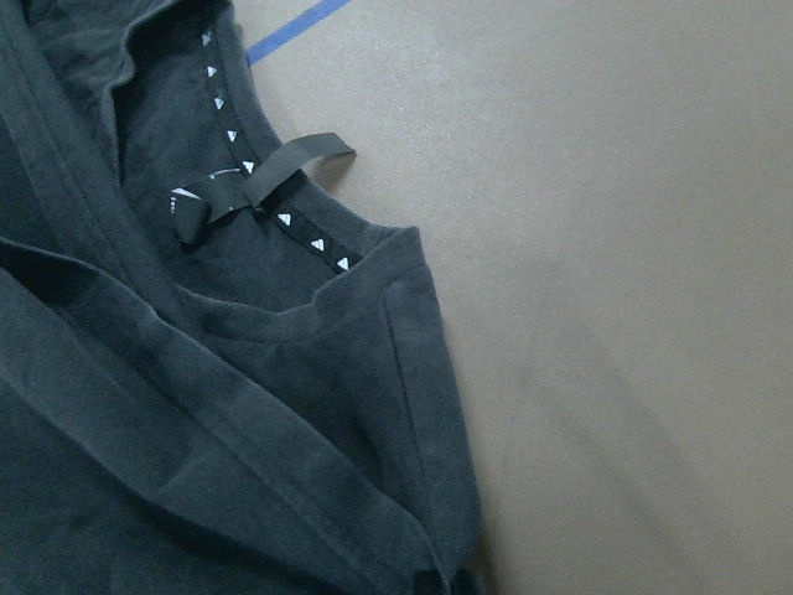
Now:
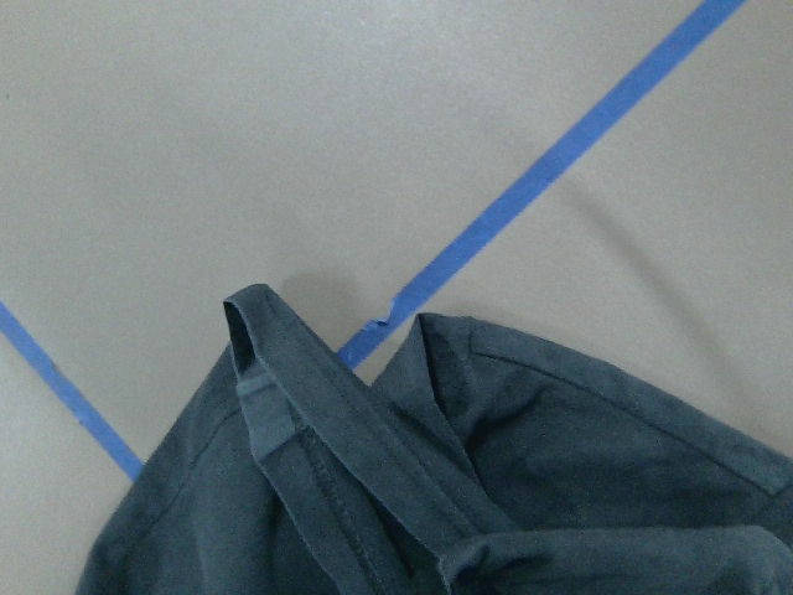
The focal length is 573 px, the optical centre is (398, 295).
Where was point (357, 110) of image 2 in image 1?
out of view
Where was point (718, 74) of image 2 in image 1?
out of view
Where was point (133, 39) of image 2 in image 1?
out of view
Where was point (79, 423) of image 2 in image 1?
out of view
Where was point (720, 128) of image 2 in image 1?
out of view
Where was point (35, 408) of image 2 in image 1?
out of view
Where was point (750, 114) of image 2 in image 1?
out of view
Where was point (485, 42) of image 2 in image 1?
out of view
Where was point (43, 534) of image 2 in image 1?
out of view
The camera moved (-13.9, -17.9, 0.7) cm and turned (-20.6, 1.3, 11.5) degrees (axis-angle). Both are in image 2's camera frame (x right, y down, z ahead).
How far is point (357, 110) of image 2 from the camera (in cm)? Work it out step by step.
Match in image 1: out of view, so can't triangulate
Depth by eye ≈ 22.0 cm
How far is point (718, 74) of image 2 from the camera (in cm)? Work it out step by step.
Match in image 1: out of view, so can't triangulate
Depth by eye ≈ 19.8 cm
